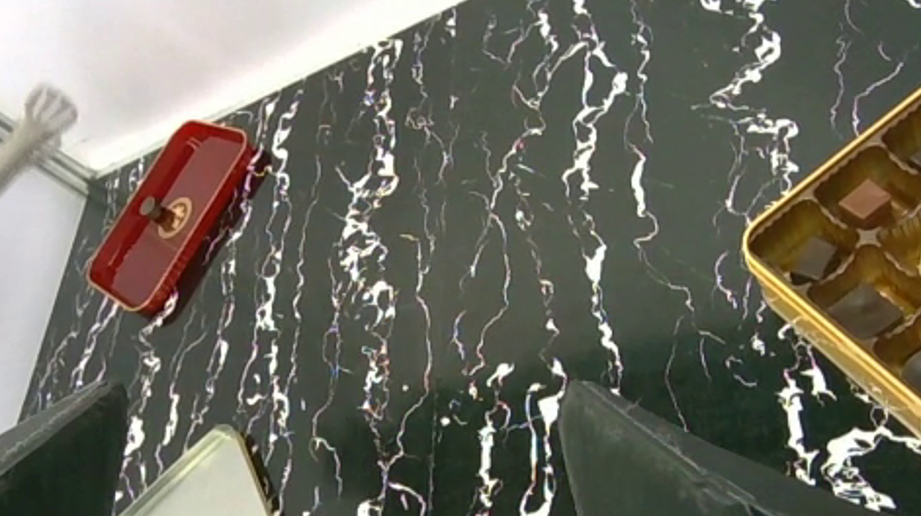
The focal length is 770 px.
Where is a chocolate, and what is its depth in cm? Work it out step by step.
Location: (865, 311)
Edge pixels: (847, 293), (884, 330)
Size in the image = √((884 − 847)² + (330 − 293)²) = 52 px
Real size ≈ 2.5 cm
Distance from the camera = focal length × real size ÷ size in the image = 770 × 2.5 ÷ 52 = 37.0 cm
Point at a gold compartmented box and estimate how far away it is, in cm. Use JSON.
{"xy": [835, 251], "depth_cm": 42.3}
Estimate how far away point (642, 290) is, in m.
0.513
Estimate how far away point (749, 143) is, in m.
0.512
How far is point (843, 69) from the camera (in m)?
0.495
